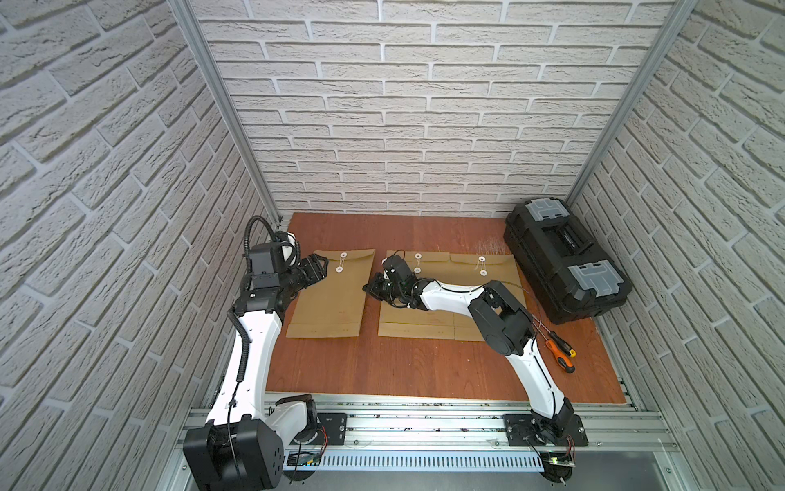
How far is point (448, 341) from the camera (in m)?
0.901
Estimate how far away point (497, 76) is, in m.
0.842
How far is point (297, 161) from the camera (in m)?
1.074
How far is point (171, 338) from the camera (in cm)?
70.9
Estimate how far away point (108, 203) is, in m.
0.546
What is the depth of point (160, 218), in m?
0.663
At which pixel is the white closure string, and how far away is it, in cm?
(481, 259), 109.6 cm
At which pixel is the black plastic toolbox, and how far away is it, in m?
(548, 244), 0.939 m
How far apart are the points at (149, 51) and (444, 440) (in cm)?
111.8
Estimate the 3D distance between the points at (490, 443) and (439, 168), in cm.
86.8
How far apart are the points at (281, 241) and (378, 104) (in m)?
0.518
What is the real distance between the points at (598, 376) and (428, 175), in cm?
83.4
